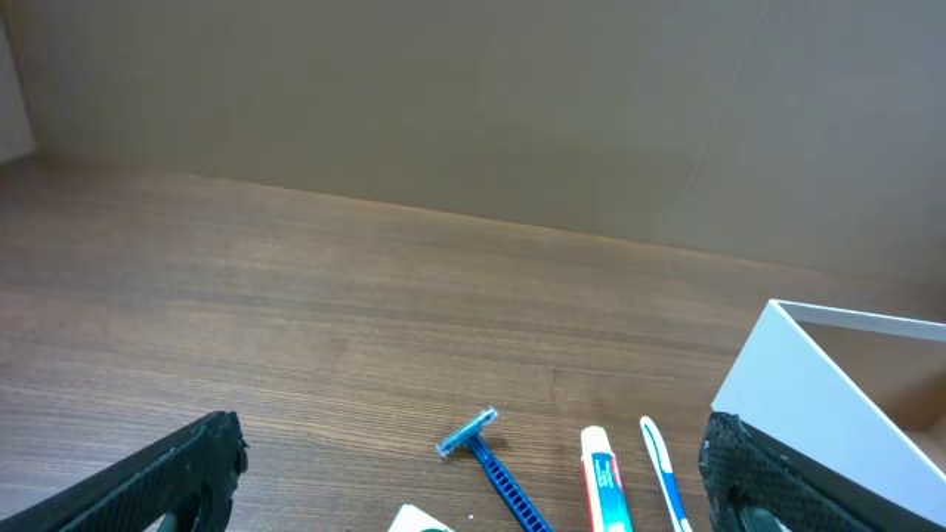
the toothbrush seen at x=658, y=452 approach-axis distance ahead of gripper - 0.15 m
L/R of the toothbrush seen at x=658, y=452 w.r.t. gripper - Right
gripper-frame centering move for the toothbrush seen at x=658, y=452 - Right: 0.12 m, then down: 0.17 m
